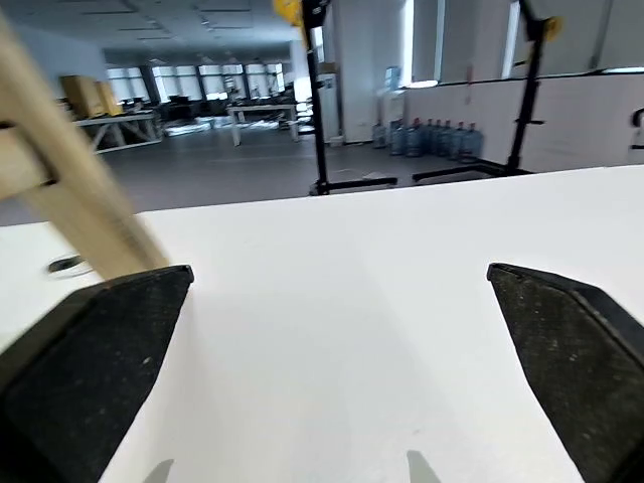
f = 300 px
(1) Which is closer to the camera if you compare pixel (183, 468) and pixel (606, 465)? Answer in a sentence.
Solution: In the depth comparison of pixel (183, 468) and pixel (606, 465), the closer one is pixel (606, 465).
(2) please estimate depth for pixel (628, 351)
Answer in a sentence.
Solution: In camera coordinates, pixel (628, 351) has a depth of 5.5 cm.
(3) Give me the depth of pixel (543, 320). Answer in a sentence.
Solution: The distance from the camera to pixel (543, 320) comes out to 7.4 cm.
